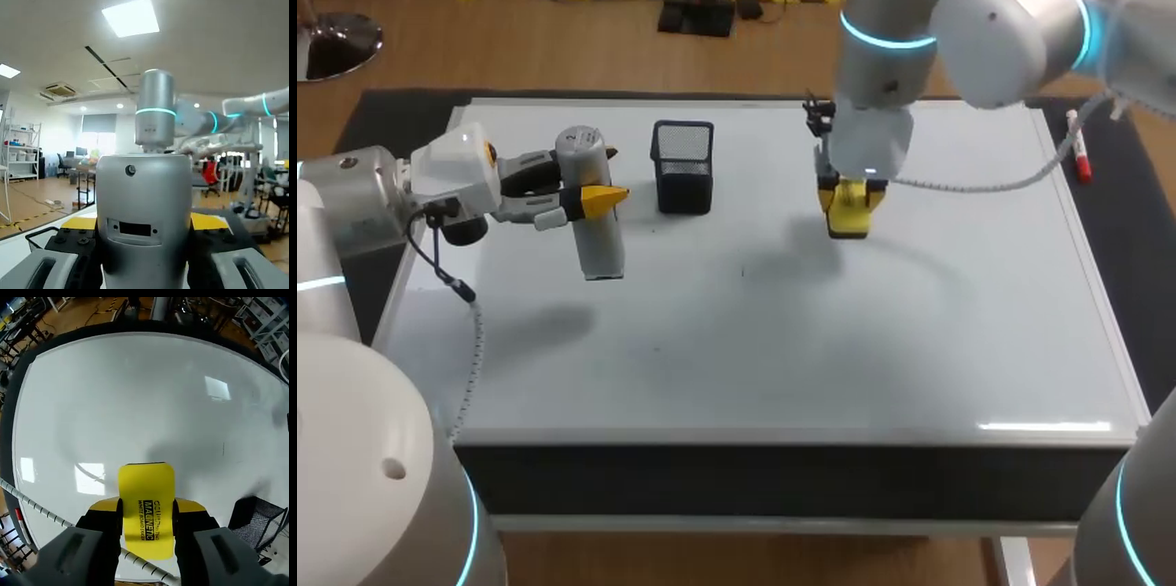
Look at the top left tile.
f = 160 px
Please tell me the depth of the surface at x=138, y=24 as seen from the camera. (Unit: meters)

about 1.60 m

The surface at x=105, y=15 and the surface at x=241, y=64: which one is nearer to the camera?

the surface at x=105, y=15

Range to the surface at x=93, y=29 (meters)?

about 1.73 m

Between the surface at x=101, y=137 and the surface at x=45, y=195, which is further from where the shot was taken?

the surface at x=101, y=137

Tell me the distance from the viewpoint to the surface at x=45, y=108. (Unit: meters)

about 4.78 m

